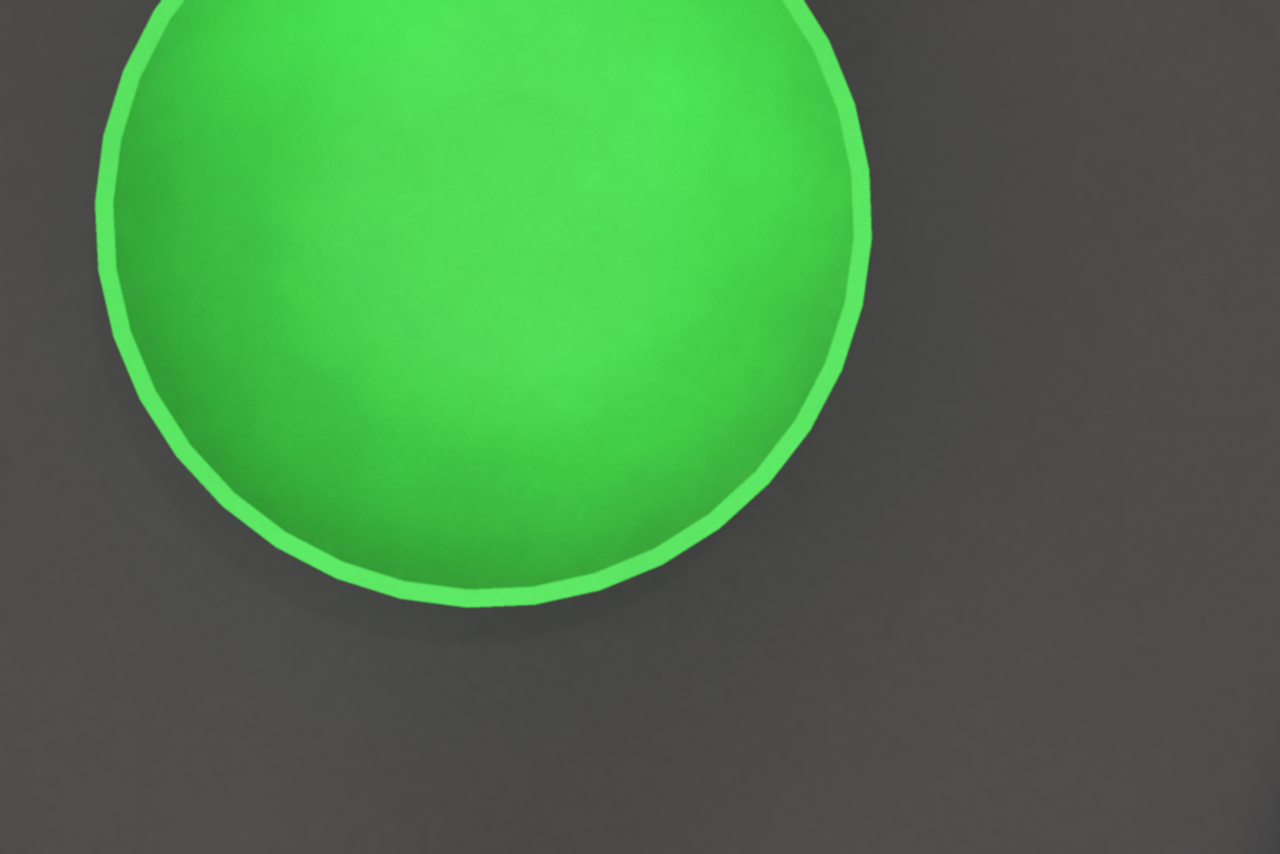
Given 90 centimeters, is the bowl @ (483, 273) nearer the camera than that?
yes
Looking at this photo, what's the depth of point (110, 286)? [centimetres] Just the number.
41.5
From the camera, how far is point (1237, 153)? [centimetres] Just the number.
46.1
